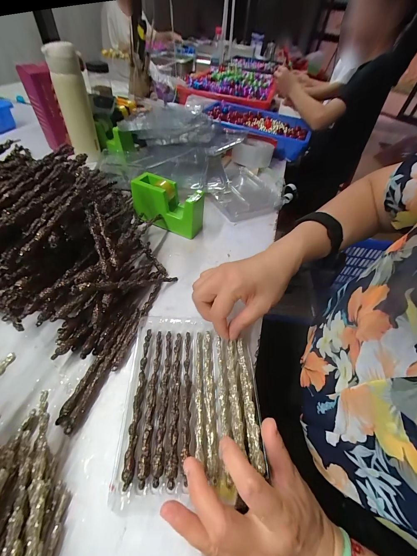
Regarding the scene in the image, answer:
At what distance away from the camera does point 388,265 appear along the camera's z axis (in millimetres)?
219

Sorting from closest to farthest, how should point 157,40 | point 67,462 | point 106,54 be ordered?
point 67,462 < point 106,54 < point 157,40

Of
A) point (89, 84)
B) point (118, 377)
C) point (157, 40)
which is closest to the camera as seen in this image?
point (118, 377)

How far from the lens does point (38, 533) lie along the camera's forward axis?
18.3 cm

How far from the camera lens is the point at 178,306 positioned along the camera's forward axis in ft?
1.153

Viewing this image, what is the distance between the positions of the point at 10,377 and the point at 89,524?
0.568 ft

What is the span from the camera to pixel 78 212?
32.9 cm

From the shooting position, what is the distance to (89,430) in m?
0.244

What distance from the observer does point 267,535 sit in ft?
0.601

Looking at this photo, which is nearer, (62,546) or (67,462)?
(62,546)

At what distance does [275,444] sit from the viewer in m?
0.222

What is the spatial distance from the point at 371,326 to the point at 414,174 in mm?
204

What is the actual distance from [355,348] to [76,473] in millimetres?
283

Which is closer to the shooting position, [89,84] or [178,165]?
[178,165]

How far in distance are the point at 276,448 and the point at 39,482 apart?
205 millimetres

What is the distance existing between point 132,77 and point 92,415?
96.6 centimetres

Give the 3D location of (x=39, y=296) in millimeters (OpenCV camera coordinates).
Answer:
(-188, 20, 266)

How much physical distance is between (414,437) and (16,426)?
13.51 inches

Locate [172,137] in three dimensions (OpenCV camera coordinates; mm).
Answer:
(-87, -337, 571)

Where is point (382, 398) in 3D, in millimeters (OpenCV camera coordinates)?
(131, 91, 181)

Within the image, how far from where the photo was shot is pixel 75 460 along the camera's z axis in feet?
0.744

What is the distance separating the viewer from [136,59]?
29.30 inches

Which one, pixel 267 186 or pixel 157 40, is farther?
pixel 157 40
